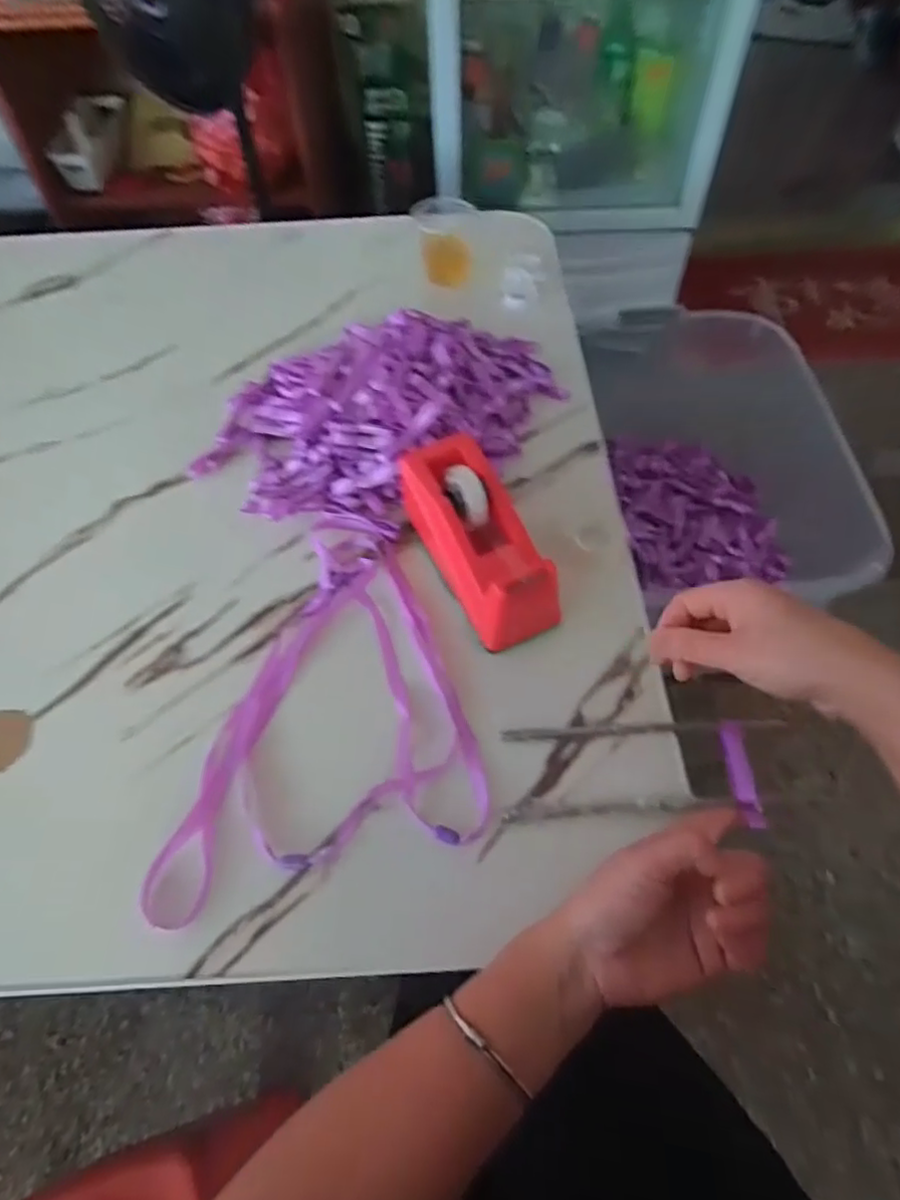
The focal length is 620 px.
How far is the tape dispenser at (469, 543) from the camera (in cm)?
44.4
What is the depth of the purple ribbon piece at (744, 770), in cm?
38.7
